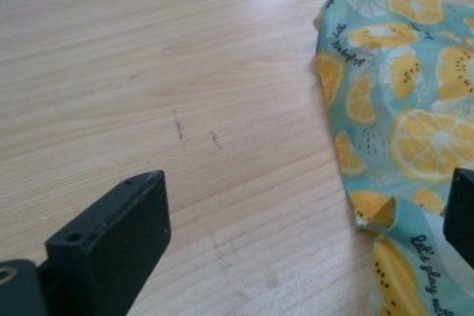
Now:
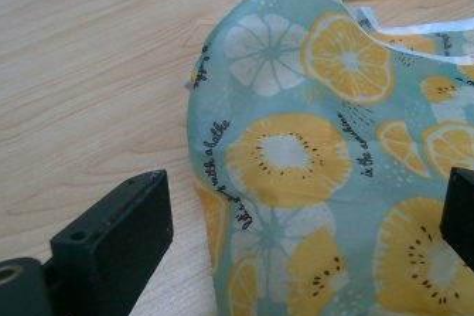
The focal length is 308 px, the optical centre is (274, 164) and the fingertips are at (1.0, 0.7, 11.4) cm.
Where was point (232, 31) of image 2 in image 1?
out of view
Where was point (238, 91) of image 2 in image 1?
[351, 11]
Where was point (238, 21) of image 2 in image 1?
out of view
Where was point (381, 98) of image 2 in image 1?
[436, 23]
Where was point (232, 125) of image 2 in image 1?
[347, 27]
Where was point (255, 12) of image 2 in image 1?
out of view
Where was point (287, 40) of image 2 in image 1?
out of view
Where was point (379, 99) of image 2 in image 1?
[435, 23]
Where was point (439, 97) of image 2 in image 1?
out of view
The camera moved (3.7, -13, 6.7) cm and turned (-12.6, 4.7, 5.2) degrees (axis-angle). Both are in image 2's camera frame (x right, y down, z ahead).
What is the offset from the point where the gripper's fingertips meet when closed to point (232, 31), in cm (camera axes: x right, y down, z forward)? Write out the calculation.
Match in image 1: out of view, so can't triangulate
Depth by eye ~ 13.5 cm
Right of the camera = (x - centre x) * depth / focal length = (232 - 274) * 13.5 / 308 = -1.8 cm
Down from the camera = (y - centre y) * depth / focal length = (31 - 164) * 13.5 / 308 = -5.8 cm
From the fingertips = (right, down, depth) - fingertips = (-1.8, -5.8, 13.5) - (1.0, 0.7, 11.4) = (-2.8, -6.5, 2.1) cm
Between the fingers? no
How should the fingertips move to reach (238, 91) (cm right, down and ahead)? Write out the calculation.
Match in image 1: (351, 11)
Lens distortion: small
Without the rotation = (351, 11) rotated by (12.6, -4.7, -5.2) degrees = (315, -88)
Disparity in y = -88 - 91 = -179 px
Pixels from centre = -88 - 164 = -252 px
Depth = (focal length * move down - pixels from centre * move ahead) / disparity = (308 * (-13) - (-252) * 6.7) / (-179) = (-4004 - (-1688.4)) / (-179) = -2315.6 / (-179) = 12.9 cm
Right of the camera = (x - centre x) * depth / focal length = (238 - 274) * 12.9 / 308 = -1.5 cm
Down from the camera = (y - centre y) * depth / focal length = (91 - 164) * 12.9 / 308 = -3.1 cm
From the fingertips = (right, down, depth) - fingertips = (-1.5, -3.1, 12.9) - (1.0, 0.7, 11.4) = (-2.5, -3.8, 1.5) cm
Between the fingers? no
